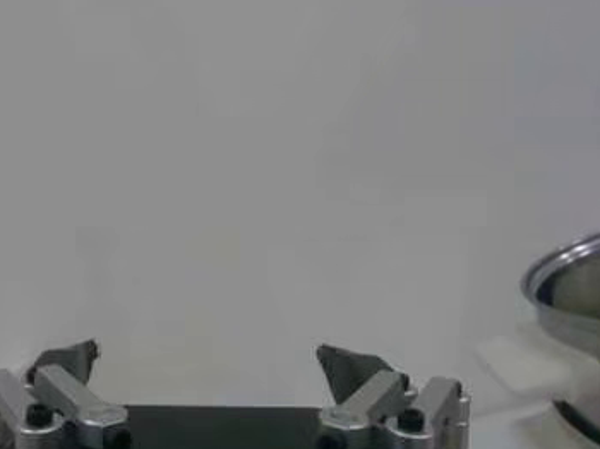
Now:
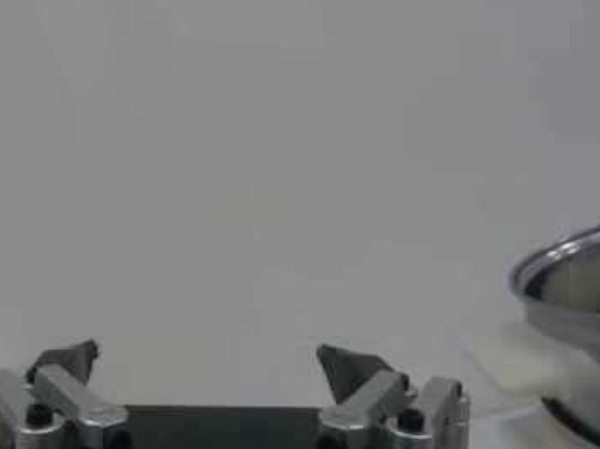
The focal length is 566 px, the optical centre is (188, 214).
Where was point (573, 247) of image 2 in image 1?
[586, 250]
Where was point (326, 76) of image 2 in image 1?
[343, 75]
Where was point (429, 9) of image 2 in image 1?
[447, 7]
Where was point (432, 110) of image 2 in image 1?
[449, 109]
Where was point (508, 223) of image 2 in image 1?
[524, 222]
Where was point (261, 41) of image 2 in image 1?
[278, 41]
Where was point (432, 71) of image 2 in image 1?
[450, 69]
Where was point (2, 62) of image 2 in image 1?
[23, 62]
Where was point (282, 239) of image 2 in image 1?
[297, 236]
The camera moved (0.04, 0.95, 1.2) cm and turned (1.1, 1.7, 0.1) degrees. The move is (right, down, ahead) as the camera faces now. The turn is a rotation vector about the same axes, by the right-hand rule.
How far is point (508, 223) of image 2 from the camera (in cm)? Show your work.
Same point in image 1: (524, 222)
Lens distortion: small
With the camera's turn undone = (524, 222) rotated by (-1.1, -1.7, -0.1) degrees = (502, 232)
Parallax in y = 232 − 223 = 9 px, too small to triangulate
Depth ≈ 62.4 cm
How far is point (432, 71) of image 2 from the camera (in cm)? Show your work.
Same point in image 1: (450, 69)
Lens distortion: small
With the camera's turn undone = (450, 69) rotated by (-1.1, -1.7, -0.1) degrees = (428, 82)
Parallax in y = 82 − 71 = 11 px
Pixels from centre = 82 − 214 = -132 px
Depth = (focal length × move down − pixels from centre × move ahead) ÷ parallax = (566 × 0.95 − (-132) × 1.2) ÷ 11 = (537.7 − (-158.4)) ÷ 11 = 696.1 ÷ 11 = 63.3 cm
